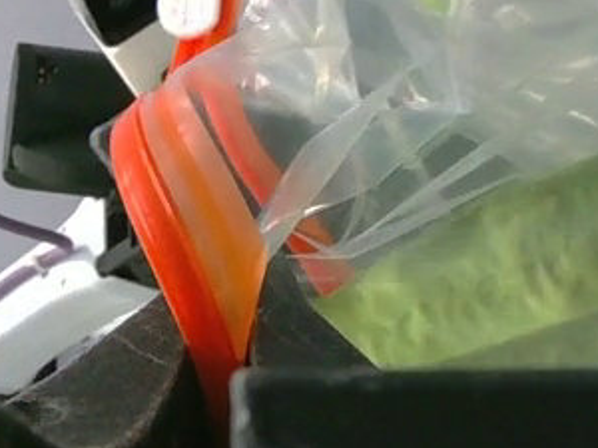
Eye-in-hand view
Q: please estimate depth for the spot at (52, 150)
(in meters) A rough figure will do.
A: 0.36m
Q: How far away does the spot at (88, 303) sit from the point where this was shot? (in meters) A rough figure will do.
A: 0.49m
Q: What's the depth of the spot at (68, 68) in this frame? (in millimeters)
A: 358mm
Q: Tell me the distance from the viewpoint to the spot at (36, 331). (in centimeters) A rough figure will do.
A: 51cm
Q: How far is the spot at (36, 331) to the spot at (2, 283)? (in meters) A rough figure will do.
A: 0.04m
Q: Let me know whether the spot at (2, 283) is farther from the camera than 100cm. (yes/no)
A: no
